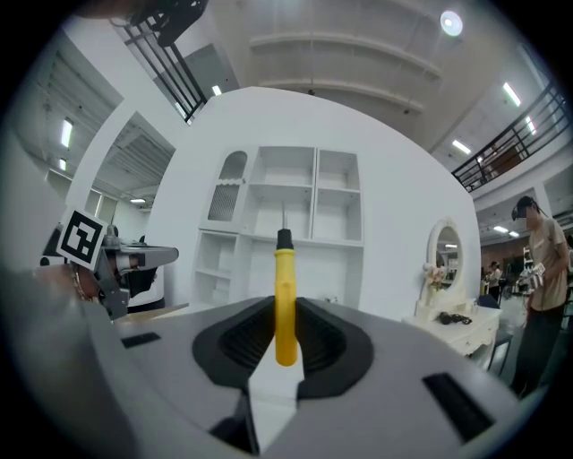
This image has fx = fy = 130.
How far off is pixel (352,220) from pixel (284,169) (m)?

0.678

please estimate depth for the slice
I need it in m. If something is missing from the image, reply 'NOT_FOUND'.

NOT_FOUND

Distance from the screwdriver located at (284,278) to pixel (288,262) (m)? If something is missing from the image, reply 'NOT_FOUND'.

0.015

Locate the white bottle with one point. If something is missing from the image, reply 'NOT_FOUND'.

NOT_FOUND

